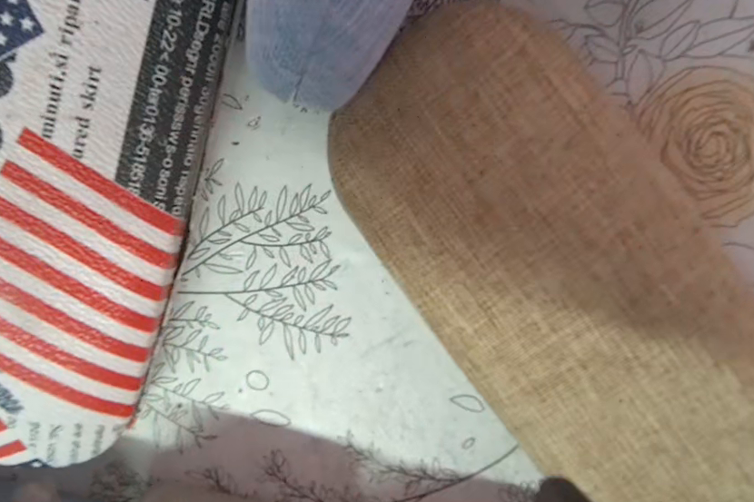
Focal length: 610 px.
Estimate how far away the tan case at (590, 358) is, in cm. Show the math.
Real span ~ 6.2 cm
Opposite edges: (503, 423), (729, 257)
Apparent span = sqrt((729 - 503)**2 + (423 - 257)**2) = 280 px
Depth = focal length * real span / apparent span = 610 * 6.2 / 280 = 13.5 cm
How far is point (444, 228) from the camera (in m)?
0.137
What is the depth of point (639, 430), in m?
0.143
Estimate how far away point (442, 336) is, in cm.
14.2
